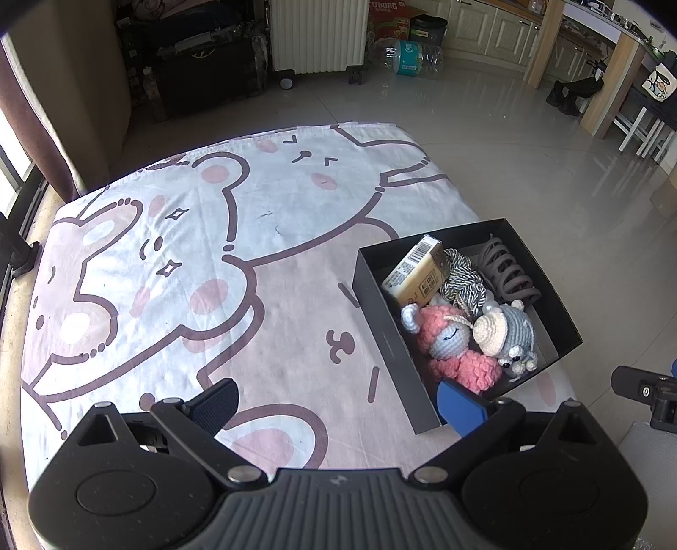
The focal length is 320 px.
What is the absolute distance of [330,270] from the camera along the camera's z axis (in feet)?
1.20

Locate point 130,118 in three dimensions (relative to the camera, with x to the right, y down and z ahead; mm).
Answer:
(-811, -741, 859)

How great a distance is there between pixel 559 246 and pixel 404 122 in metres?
0.61

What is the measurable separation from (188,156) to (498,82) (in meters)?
1.70

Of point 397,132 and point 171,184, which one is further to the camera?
point 397,132

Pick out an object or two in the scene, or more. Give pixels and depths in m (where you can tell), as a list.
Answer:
- white radiator [317, 33]
- black box [389, 338]: 0.281 m
- cartoon-bear cloth [177, 262]: 0.361 m

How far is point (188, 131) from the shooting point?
81.3 cm

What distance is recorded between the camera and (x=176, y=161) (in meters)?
0.45

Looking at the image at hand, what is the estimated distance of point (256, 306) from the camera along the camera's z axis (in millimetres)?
338

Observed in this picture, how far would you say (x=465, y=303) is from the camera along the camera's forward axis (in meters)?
0.32

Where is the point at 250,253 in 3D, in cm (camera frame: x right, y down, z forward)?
(-10.8, -6.8, 37.2)

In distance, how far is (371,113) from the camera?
2.912 feet

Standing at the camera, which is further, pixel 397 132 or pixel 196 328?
pixel 397 132

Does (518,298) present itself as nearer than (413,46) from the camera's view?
Yes

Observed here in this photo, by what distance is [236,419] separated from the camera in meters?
0.28

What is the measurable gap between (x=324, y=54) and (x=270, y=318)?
1092 mm

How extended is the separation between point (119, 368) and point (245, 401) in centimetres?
16.3

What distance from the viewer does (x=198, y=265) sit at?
1.181 feet
